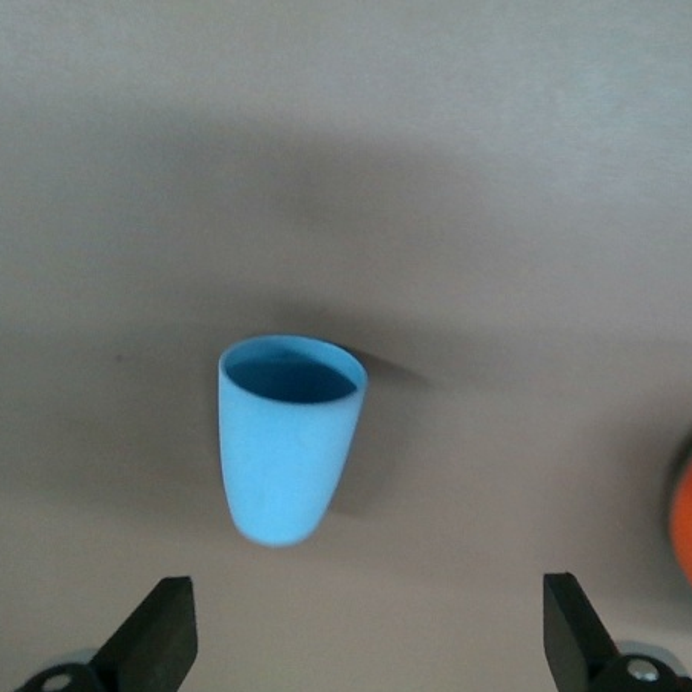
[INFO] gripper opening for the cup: 2.8 inches
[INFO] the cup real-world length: 4.7 inches
